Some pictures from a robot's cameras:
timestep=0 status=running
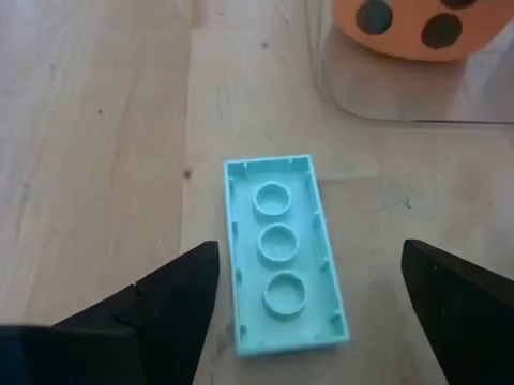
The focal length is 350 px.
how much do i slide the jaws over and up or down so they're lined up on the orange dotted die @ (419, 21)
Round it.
5 cm right and 7 cm up should do it.
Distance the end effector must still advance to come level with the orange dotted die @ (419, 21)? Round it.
7 cm in the pointing direction.
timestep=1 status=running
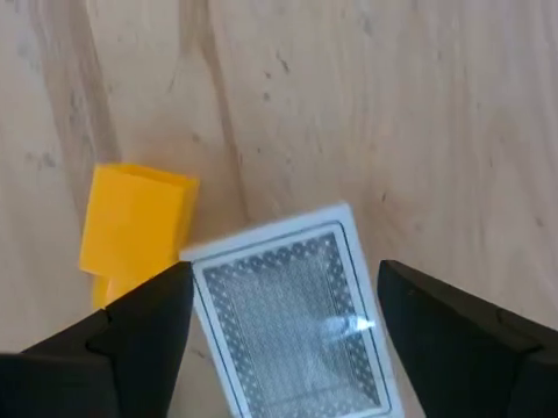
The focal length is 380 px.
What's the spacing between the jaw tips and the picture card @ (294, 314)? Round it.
About 4 cm straight-line.
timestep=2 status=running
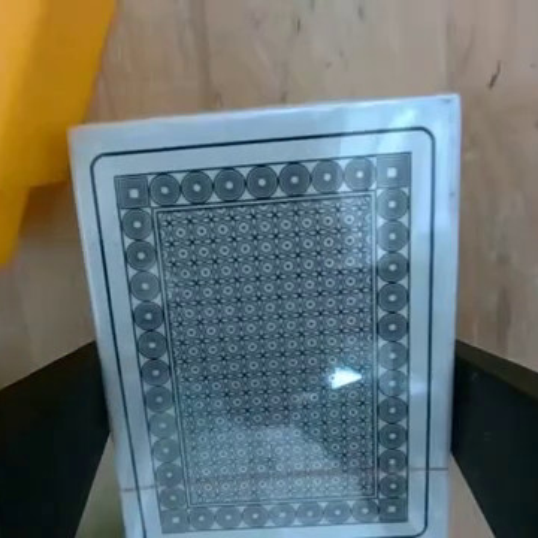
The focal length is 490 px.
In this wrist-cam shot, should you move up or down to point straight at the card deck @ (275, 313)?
Looks like up.
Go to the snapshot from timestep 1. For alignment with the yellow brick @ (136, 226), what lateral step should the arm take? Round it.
My estimate is 5 cm left.
